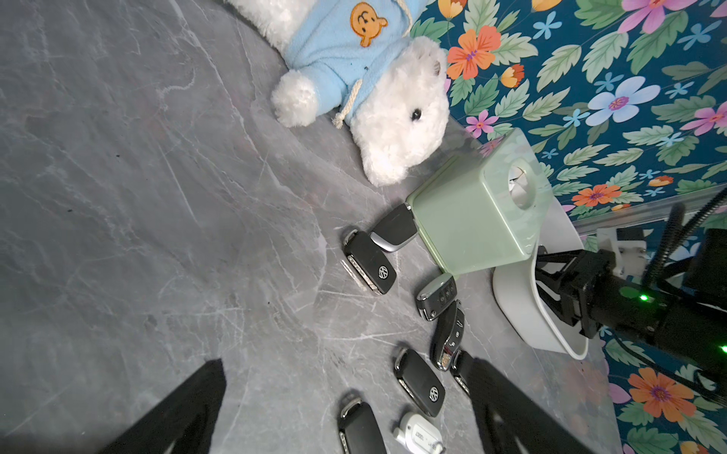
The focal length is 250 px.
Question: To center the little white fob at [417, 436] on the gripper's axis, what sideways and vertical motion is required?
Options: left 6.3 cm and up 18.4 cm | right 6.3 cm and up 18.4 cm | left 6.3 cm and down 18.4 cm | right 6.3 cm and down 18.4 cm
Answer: right 6.3 cm and down 18.4 cm

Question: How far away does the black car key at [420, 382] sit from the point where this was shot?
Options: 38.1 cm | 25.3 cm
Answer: 25.3 cm

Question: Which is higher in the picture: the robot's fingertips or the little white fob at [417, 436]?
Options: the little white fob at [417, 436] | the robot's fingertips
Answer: the robot's fingertips

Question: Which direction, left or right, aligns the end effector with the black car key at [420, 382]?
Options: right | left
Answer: right

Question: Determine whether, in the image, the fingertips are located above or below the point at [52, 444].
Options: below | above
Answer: above

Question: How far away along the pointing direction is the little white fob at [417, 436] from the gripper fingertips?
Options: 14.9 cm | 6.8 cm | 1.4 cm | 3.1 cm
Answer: 6.8 cm

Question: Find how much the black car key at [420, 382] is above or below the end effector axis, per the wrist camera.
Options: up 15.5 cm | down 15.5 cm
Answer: down 15.5 cm

